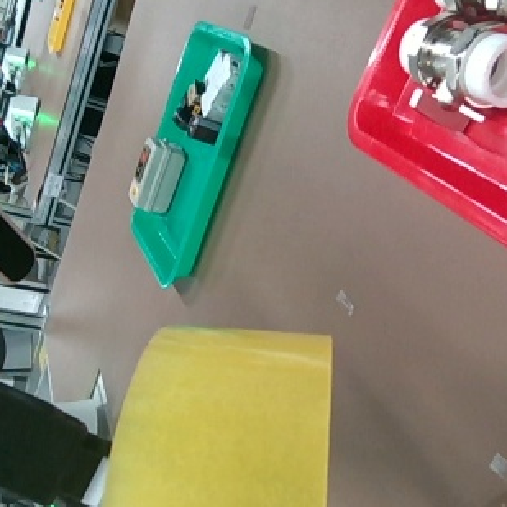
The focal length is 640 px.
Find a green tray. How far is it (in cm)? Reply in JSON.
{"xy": [178, 240], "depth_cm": 90.1}
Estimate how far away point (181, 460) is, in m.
0.16
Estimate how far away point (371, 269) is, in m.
0.51
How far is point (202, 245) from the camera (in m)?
0.83
